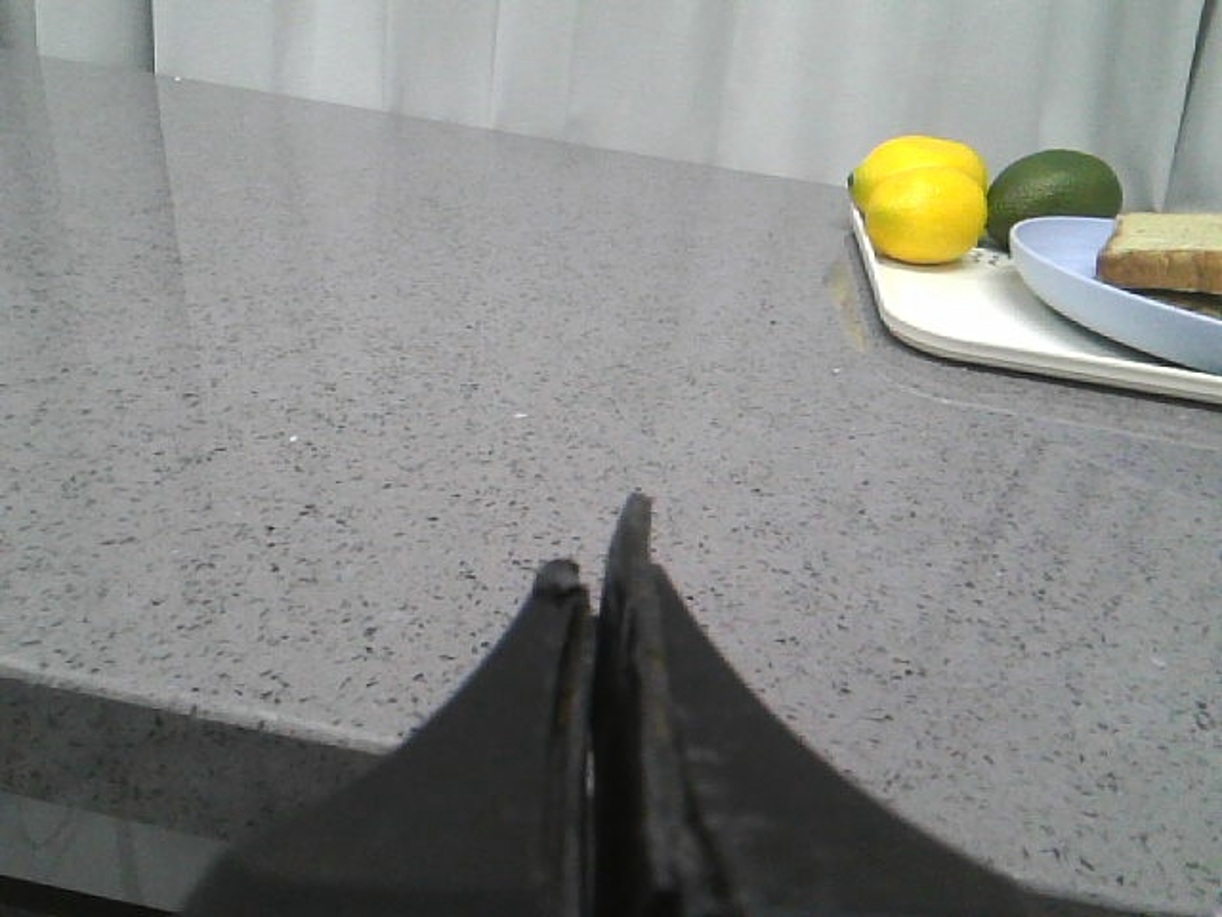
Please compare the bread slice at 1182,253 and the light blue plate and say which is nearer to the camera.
bread slice
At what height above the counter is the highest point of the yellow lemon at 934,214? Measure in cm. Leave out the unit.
5.0
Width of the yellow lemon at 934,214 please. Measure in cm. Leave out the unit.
6.7
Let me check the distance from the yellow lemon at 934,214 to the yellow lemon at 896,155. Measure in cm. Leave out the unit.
7.7
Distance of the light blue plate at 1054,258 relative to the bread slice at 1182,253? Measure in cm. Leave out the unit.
9.8
